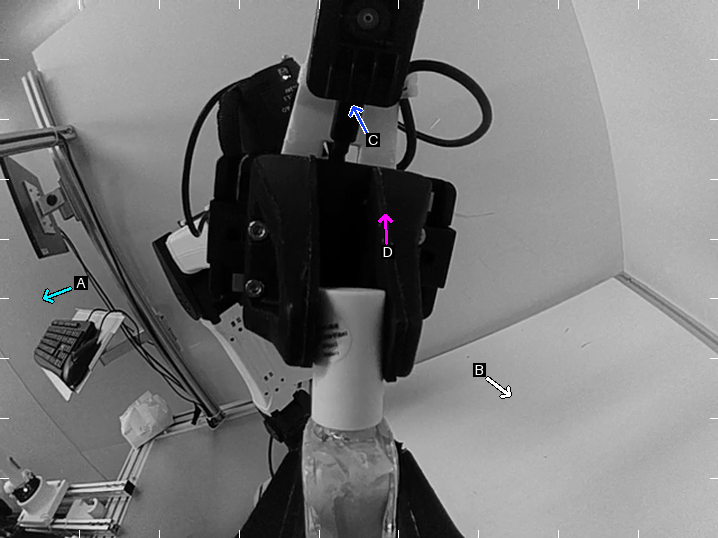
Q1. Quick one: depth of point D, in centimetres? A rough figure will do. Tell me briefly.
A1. Measured from the camera, point D is 11 cm away.

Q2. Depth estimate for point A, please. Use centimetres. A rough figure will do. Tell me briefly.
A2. From the viewpoint of this photo, point A is 112 cm away.

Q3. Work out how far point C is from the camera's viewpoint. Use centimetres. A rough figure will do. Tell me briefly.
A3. In camera coordinates, point C has a depth of 13 cm.

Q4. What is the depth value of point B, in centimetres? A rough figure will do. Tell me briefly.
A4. Point B is at a depth of 62 cm.

